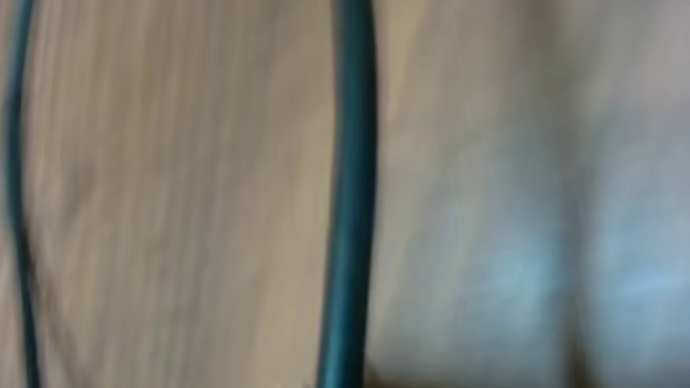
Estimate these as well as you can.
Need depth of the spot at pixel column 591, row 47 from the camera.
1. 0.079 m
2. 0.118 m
1
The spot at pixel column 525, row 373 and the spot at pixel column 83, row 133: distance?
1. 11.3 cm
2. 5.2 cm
1
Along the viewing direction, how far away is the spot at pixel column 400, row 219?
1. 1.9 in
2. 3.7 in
2
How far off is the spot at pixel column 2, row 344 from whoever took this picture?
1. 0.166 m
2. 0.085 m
1
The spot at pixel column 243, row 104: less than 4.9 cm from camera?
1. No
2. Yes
1
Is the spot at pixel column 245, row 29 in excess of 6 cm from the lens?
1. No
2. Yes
2
